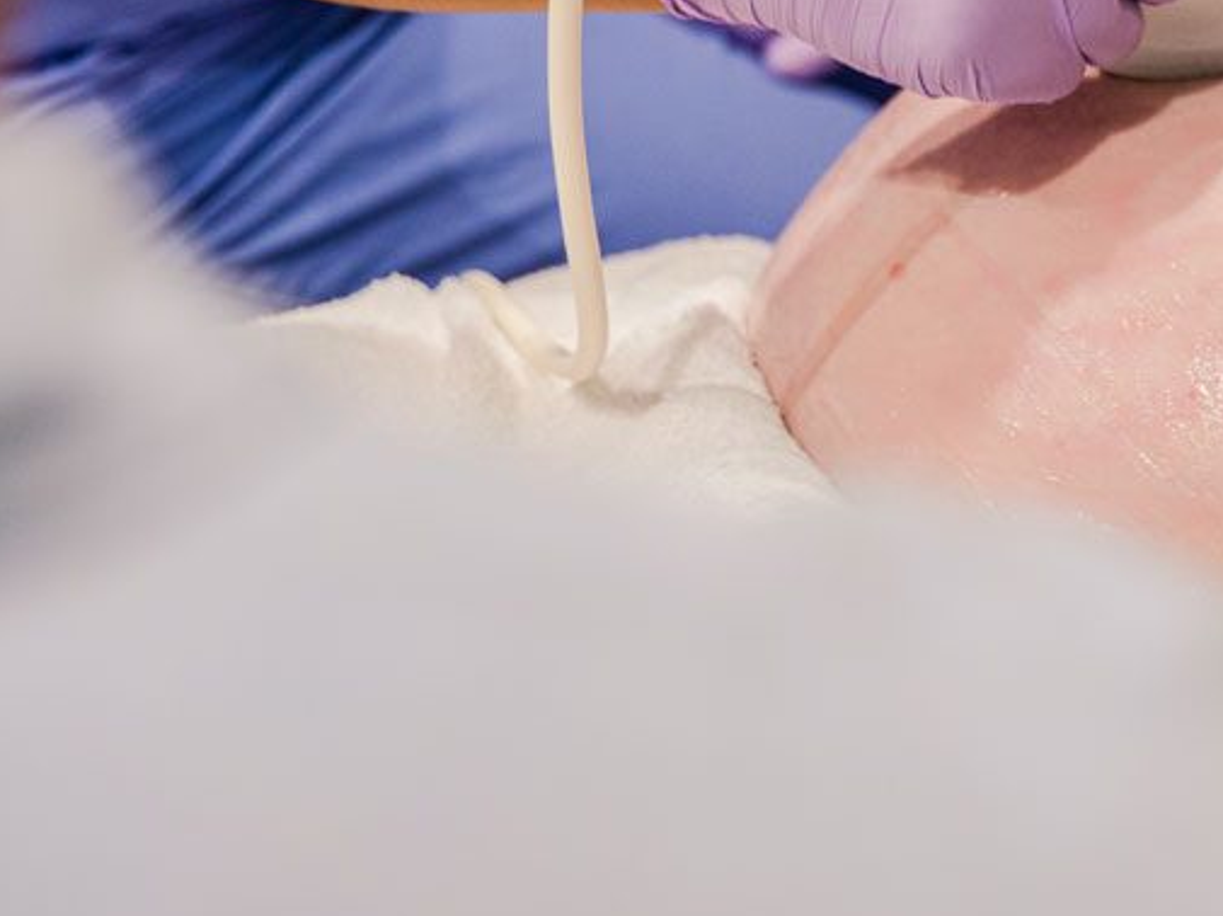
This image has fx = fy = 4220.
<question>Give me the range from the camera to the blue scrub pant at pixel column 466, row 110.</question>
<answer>138.1 centimeters.</answer>
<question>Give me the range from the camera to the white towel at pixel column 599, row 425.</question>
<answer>109.3 centimeters.</answer>
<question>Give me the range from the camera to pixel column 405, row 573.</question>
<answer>70.7 centimeters.</answer>
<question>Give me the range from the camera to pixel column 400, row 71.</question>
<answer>138.7 centimeters.</answer>
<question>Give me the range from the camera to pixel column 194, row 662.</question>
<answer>68.8 centimeters.</answer>
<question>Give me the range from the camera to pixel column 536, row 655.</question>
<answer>70.7 centimeters.</answer>
